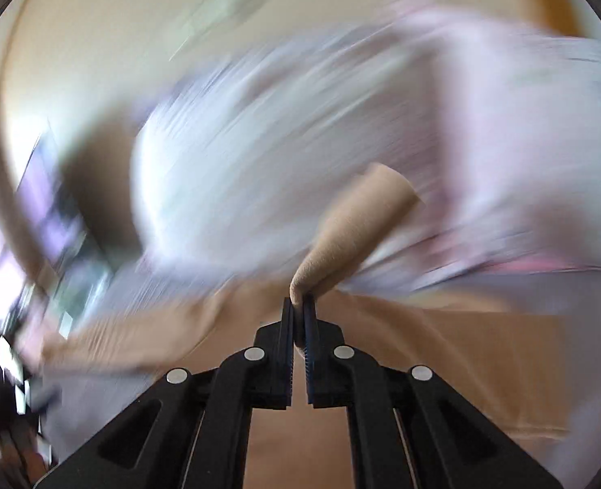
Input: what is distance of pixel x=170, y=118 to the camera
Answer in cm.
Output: ~28.7 cm
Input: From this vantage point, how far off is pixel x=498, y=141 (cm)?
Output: ~17.9 cm
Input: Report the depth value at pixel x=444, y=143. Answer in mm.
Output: ~218 mm
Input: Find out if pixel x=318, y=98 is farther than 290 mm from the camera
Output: nope
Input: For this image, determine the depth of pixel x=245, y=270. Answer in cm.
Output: ~31.3 cm
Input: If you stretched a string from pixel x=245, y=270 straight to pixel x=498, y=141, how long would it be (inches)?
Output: ~13.3 in
